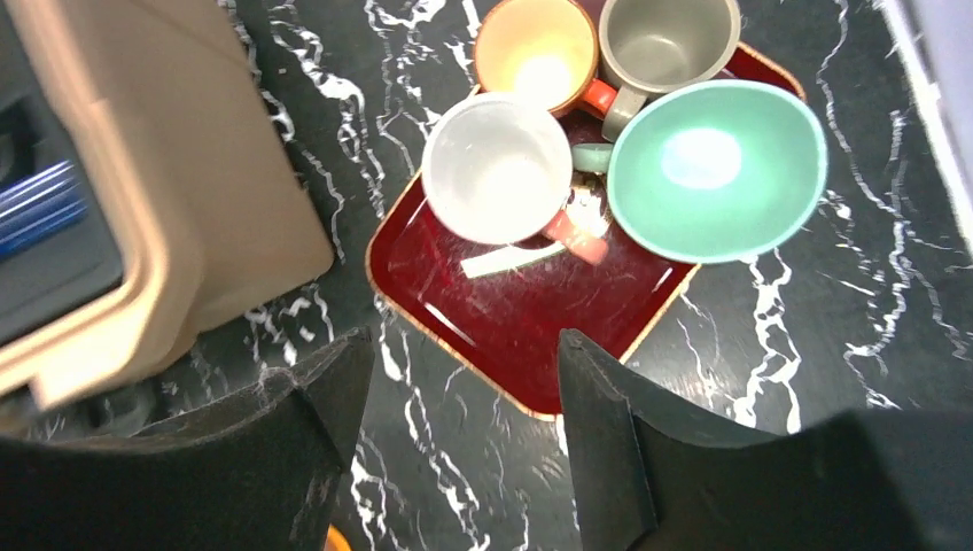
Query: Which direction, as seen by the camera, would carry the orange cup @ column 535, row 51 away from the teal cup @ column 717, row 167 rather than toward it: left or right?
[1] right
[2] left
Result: [2] left
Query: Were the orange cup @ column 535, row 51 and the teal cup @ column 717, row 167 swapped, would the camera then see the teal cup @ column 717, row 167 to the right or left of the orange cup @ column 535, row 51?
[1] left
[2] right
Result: [1] left
